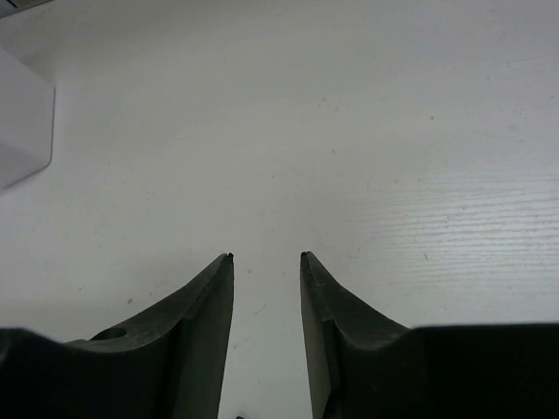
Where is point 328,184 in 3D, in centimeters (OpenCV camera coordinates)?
(4.3, -2.2, 33.2)

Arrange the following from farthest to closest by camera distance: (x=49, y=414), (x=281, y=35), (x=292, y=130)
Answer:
1. (x=281, y=35)
2. (x=292, y=130)
3. (x=49, y=414)

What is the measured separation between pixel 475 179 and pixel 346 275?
123 mm

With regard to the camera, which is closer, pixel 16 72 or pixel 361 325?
pixel 361 325

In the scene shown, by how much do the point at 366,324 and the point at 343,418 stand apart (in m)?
0.02

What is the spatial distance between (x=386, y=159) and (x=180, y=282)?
216 mm

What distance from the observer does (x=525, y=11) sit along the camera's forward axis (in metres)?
0.32

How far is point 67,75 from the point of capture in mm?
545

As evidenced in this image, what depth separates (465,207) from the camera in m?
0.28

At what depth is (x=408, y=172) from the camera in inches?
12.18

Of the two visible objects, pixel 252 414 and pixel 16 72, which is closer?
pixel 252 414

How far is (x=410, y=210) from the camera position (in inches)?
11.74

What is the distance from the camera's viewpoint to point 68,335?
1.248 feet

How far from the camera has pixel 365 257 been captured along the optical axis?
0.30m

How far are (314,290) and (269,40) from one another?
38.0 cm

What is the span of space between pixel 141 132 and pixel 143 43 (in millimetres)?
146

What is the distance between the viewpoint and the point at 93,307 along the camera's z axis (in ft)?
1.25

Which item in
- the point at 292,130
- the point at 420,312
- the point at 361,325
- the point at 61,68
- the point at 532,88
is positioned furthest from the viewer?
the point at 61,68

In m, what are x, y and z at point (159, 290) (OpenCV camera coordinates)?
(-0.114, 0.076, 0.359)

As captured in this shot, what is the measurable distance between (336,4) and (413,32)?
0.10 meters

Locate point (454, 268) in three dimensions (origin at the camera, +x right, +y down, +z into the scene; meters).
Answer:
(0.126, 0.043, 0.272)

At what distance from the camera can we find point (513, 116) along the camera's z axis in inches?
11.57

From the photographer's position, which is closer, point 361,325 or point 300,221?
point 361,325
